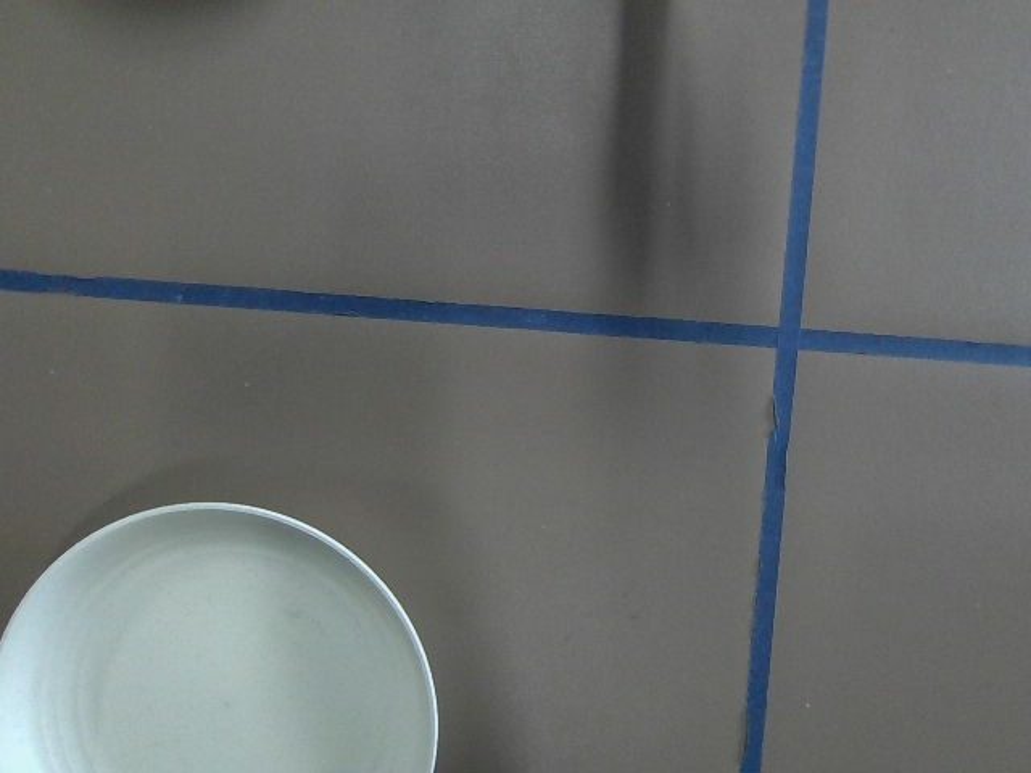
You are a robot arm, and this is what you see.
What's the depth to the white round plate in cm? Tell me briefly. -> Approximately 35.1 centimetres.
